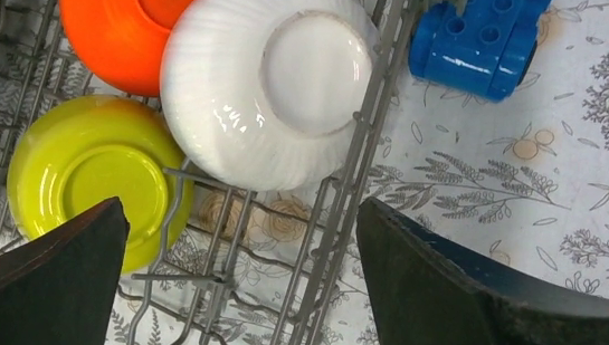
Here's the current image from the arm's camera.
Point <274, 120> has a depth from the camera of 20.3 cm.
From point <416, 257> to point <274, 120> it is 11.3 cm.
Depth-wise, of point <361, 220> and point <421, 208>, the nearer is point <361, 220>.
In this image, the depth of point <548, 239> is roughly 26.7 cm.
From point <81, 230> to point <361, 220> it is 8.1 cm.
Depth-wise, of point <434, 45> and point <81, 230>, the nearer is point <81, 230>.
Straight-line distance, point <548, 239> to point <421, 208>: 6.3 cm.
